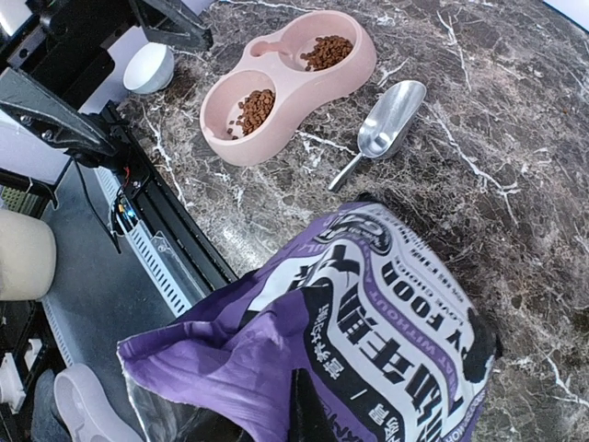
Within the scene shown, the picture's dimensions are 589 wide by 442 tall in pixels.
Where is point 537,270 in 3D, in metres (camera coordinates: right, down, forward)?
(0.309, 0.059, 0.300)

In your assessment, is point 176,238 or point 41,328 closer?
point 176,238

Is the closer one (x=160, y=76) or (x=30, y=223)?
(x=160, y=76)

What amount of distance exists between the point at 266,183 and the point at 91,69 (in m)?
0.31

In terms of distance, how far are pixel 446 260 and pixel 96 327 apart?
632 millimetres

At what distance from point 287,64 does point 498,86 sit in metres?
0.31

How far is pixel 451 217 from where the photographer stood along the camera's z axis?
1.160ft

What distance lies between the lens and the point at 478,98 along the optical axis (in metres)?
0.36

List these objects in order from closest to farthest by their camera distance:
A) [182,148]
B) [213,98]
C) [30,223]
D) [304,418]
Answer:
[304,418] < [213,98] < [182,148] < [30,223]

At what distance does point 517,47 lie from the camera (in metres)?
0.34

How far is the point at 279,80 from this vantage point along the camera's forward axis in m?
0.42

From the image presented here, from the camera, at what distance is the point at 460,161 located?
0.36m

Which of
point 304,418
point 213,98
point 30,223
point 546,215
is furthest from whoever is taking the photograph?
point 30,223

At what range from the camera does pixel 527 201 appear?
1.042 ft

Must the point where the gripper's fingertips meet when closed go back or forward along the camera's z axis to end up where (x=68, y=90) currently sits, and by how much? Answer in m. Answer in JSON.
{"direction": "forward", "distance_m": 0.061}

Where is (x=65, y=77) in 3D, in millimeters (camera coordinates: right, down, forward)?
(-138, -90, 150)

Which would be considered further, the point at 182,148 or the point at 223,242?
the point at 182,148

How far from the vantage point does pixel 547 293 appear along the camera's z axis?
0.29 metres

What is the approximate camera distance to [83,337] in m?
0.55

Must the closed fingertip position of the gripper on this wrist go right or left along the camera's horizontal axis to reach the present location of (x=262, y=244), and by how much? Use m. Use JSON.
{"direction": "left", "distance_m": 0.033}

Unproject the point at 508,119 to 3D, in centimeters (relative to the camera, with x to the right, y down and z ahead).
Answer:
(30.3, -14.0, 34.1)

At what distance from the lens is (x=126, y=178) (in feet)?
1.82

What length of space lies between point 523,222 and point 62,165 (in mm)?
967

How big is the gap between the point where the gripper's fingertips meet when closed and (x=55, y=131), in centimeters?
18.2

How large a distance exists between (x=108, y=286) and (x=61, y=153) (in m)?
0.40

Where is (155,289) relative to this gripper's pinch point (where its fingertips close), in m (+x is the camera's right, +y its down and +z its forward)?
(-0.218, 0.061, 0.397)

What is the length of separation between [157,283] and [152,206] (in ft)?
0.45
